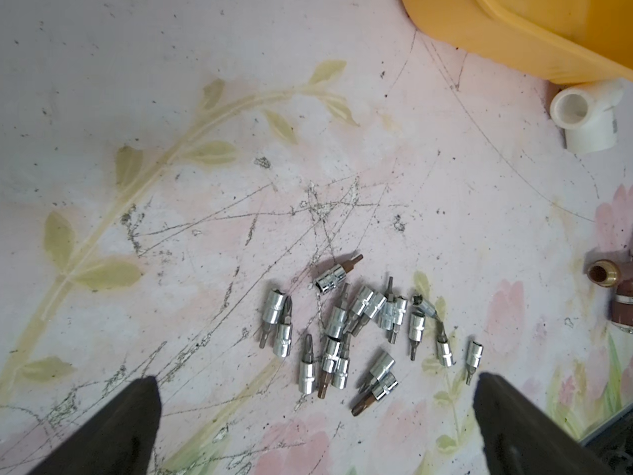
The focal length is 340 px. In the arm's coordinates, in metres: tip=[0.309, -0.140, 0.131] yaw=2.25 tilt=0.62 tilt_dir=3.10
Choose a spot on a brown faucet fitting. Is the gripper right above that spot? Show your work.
Brown faucet fitting: at (624, 274)
Going straight down, the gripper lands at: (235, 294)
Offset right in the image ≈ 0.406 m
Offset up in the image ≈ -0.024 m (measured in the arm's xy plane; from this camera angle, the point appears above the landing spot)
Image right, in the arm's axes = (cos(yaw), sin(yaw)) = (cos(2.25), sin(2.25)) = (-0.628, 0.778)
Image up, in the arm's axes = (-sin(yaw), cos(yaw)) = (-0.778, -0.628)
Move = offset right × image right + offset up × image up = 0.406 × (-0.628, 0.778) + (-0.024) × (-0.778, -0.628) = (-0.236, 0.331) m
New position = tip + move = (0.309, -0.140) + (-0.236, 0.331) = (0.073, 0.191) m
Distance to move = √((-0.236)² + 0.331²) = 0.407 m
Lined up (within 0.02 m)? 0.407 ≥ 0.02, so no
